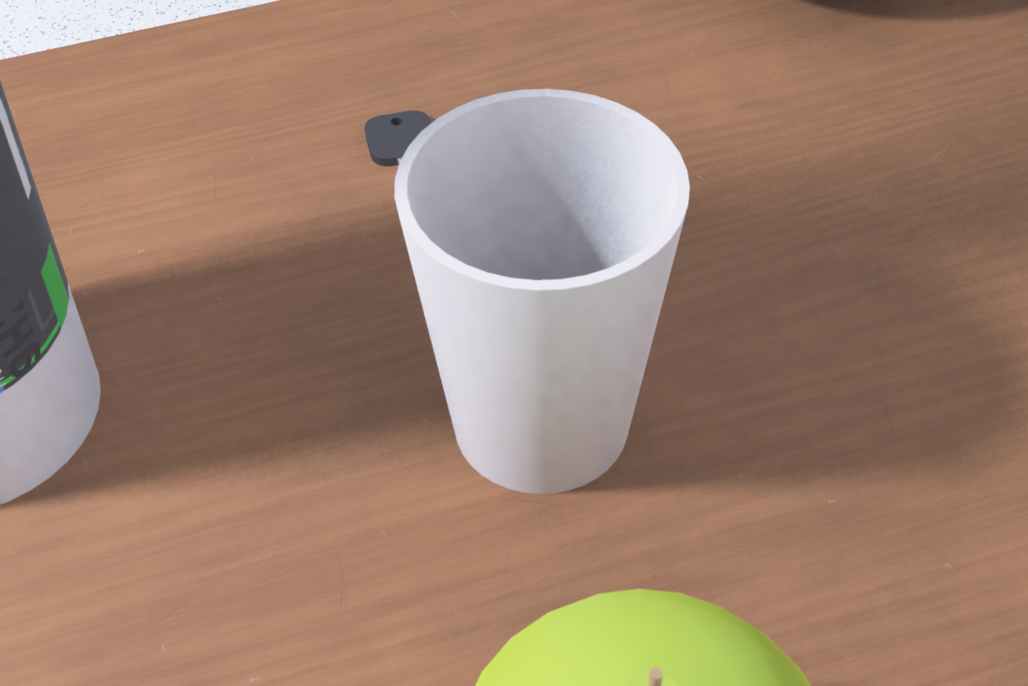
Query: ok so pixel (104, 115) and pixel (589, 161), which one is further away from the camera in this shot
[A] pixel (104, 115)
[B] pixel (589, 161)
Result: A
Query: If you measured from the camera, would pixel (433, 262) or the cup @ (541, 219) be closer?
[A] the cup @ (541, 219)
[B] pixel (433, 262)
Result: B
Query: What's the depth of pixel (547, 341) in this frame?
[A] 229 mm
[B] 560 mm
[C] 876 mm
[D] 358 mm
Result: D
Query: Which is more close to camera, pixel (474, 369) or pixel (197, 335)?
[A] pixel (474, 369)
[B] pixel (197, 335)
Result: A
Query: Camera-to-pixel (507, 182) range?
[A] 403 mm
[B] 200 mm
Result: A
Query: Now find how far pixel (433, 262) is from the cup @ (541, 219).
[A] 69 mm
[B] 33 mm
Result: A
